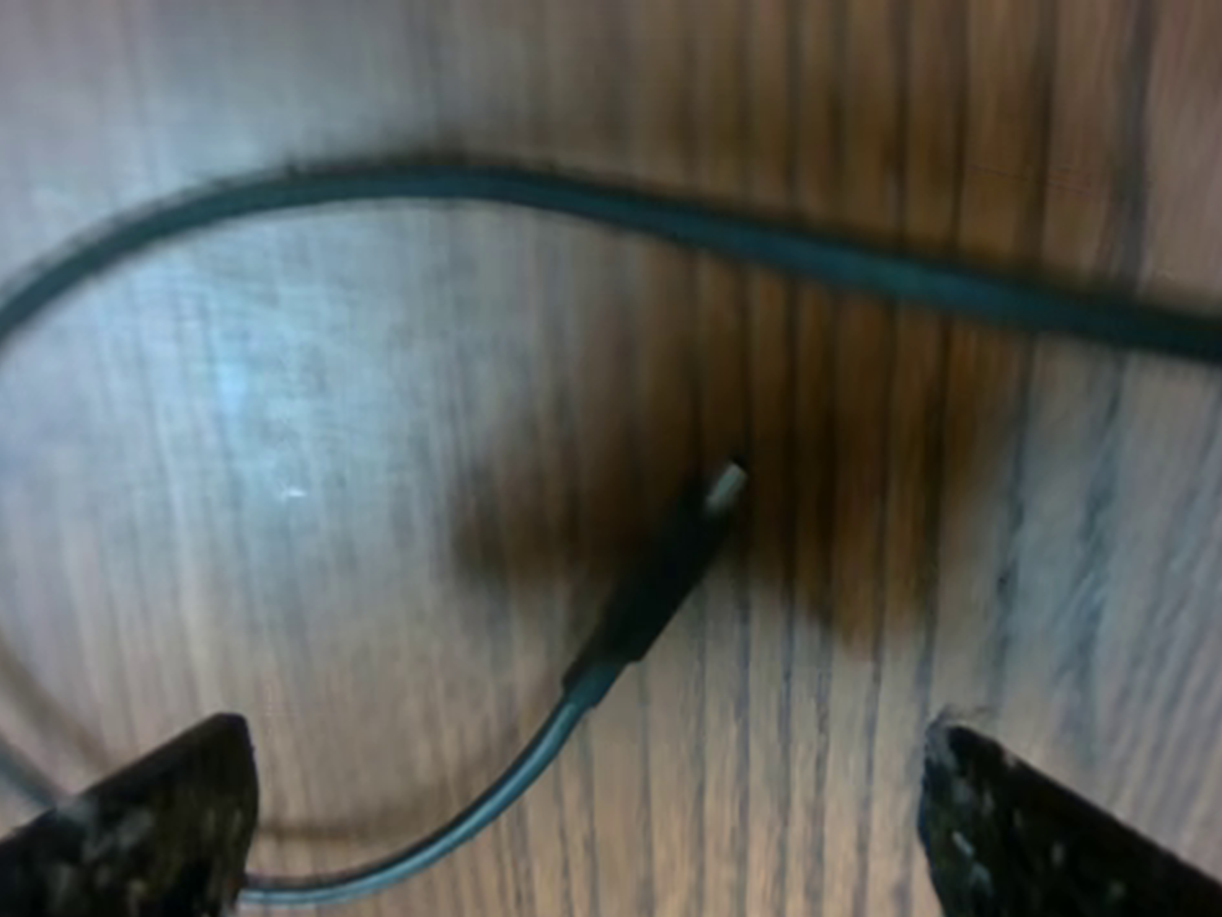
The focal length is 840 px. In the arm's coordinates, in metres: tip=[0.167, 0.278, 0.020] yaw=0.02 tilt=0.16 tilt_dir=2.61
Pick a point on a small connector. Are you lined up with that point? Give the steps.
Small connector: pixel (654, 590)
Going straight down, the gripper lands at: (617, 631)
Offset right in the picture ≈ 0.005 m
Offset up in the picture ≈ 0.007 m
Picture right, in the arm's axes = (cos(yaw), sin(yaw)) = (cos(0.02), sin(0.02)) = (1.000, 0.020)
Picture up, in the arm's axes = (-sin(yaw), cos(yaw)) = (-0.020, 1.000)
Move = offset right * picture right + offset up * picture up = 0.005 * (1.000, 0.020) + 0.007 * (-0.020, 1.000) = (0.005, 0.007) m
New position = tip + move = (0.167, 0.278) + (0.005, 0.007) = (0.172, 0.285) m
Distance to move = sqrt(0.005^2 + 0.007^2) = 0.009 m
Lined up (within 0.02 m)? 0.009 < 0.02, so yes
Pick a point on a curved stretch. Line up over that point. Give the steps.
Curved stretch: pixel (983, 295)
Going straight down, the gripper lands at: (617, 631)
Offset right in the picture ≈ 0.042 m
Offset up in the picture ≈ 0.049 m
Picture right, in the arm's axes = (cos(yaw), sin(yaw)) = (cos(0.02), sin(0.02)) = (1.000, 0.020)
Picture up, in the arm's axes = (-sin(yaw), cos(yaw)) = (-0.020, 1.000)
Move = offset right * picture right + offset up * picture up = 0.042 * (1.000, 0.020) + 0.049 * (-0.020, 1.000) = (0.041, 0.050) m
New position = tip + move = (0.167, 0.278) + (0.041, 0.050) = (0.208, 0.328) m
Distance to move = sqrt(0.041^2 + 0.050^2) = 0.065 m
Already lined up (within 0.02 m)? 0.065 >= 0.02, so no
